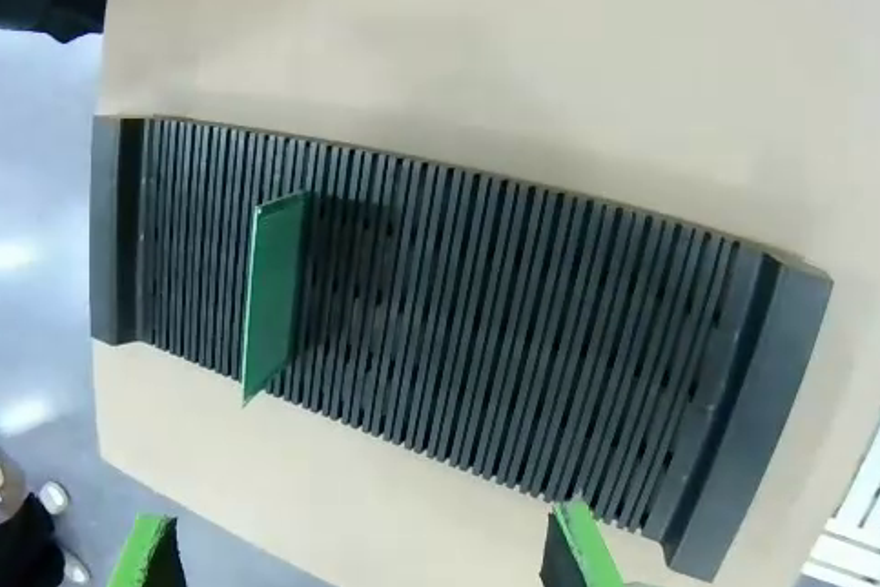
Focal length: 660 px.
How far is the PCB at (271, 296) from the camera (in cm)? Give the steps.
Actual size ≈ 12.2 cm
Endpoints: (261, 391), (283, 197)
Apparent size = √((283 - 261)² + (391 - 197)²) = 195 px
Distance from the camera = focal length · actual size / apparent size = 660 · 12.2 / 195 = 41.3 cm
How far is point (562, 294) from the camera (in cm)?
34.6
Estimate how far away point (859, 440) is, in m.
0.301
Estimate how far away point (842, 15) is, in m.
0.249
